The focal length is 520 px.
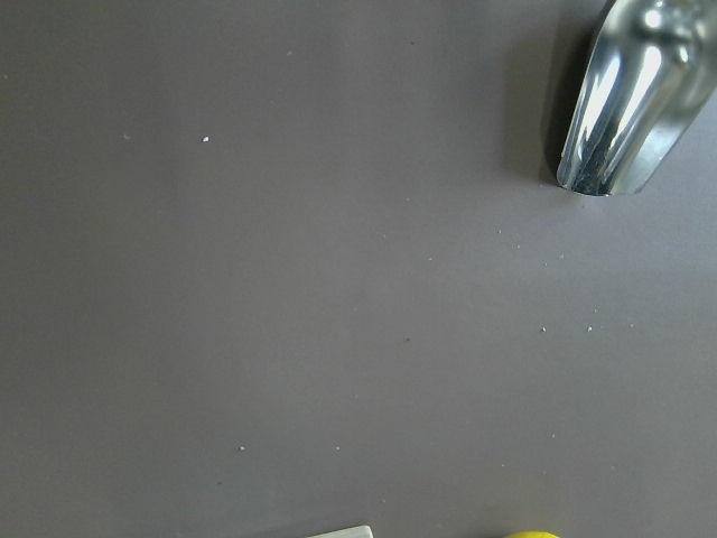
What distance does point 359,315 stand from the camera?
347mm

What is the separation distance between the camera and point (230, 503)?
0.346 meters

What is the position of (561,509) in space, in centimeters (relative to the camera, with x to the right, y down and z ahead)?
(16.2, 19.4, 41.4)

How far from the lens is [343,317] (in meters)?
0.344

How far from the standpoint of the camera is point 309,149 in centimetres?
32.1

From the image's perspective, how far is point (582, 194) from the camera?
372 mm

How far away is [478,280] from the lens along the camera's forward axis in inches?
14.32

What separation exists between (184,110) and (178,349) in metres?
0.144

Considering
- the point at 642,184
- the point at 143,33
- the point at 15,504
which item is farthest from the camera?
the point at 642,184

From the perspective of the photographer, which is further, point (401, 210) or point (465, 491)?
point (465, 491)

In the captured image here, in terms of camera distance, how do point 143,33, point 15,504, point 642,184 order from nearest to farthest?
point 143,33
point 15,504
point 642,184

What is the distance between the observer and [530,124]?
0.354 m

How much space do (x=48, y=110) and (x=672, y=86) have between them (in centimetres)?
38.6

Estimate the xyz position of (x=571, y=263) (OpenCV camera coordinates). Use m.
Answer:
(0.155, -0.002, 0.379)

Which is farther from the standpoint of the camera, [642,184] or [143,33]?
[642,184]

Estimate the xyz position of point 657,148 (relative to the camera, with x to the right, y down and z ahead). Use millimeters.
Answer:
(206, -82, 358)

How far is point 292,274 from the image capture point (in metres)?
0.331

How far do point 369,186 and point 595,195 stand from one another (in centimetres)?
16.2

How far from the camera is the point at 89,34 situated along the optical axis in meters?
0.282

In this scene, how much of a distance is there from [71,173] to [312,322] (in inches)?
6.53

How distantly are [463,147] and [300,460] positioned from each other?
0.238 meters

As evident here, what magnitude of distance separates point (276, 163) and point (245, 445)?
0.185 m

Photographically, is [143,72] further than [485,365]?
No
